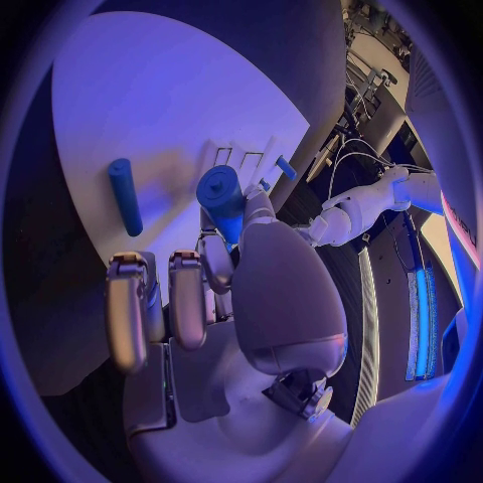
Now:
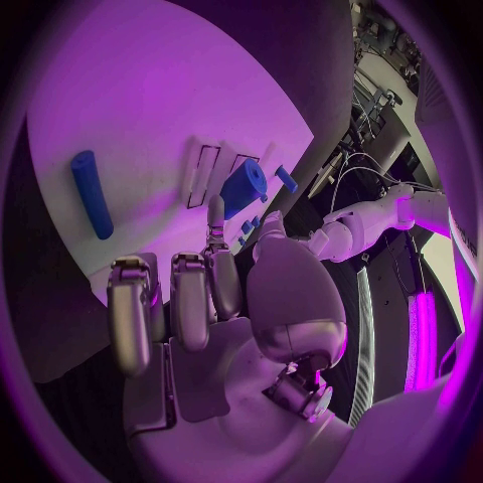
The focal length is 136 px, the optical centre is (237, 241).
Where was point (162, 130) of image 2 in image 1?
[184, 137]
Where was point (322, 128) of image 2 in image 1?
[317, 116]
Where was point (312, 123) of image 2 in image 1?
[308, 113]
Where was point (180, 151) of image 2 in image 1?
[198, 154]
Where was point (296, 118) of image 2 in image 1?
[293, 112]
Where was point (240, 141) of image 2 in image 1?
[246, 139]
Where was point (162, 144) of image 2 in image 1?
[183, 149]
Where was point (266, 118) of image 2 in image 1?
[267, 117]
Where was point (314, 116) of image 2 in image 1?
[309, 107]
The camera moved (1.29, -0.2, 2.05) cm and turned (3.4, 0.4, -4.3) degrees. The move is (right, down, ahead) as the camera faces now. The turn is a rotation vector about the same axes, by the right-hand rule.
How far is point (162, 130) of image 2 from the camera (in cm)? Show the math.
In image 1: (184, 137)
Lens distortion: too large to triangulate
Depth ≈ 7.0 cm
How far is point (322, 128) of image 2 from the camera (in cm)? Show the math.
In image 1: (317, 116)
Lens distortion: too large to triangulate
Depth ≈ 24.8 cm
